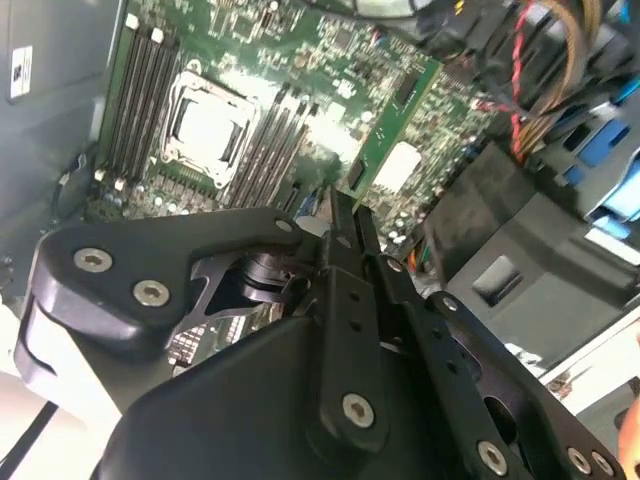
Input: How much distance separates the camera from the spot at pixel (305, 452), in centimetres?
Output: 6.1 cm
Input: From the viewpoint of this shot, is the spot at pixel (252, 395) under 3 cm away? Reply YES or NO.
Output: NO
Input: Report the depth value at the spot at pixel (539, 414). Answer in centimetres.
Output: 8.9 cm
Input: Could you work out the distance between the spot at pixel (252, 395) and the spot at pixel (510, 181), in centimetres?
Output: 26.1 cm
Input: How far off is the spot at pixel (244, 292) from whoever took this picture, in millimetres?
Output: 111 mm
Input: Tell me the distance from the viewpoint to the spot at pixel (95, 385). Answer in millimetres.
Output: 66 mm
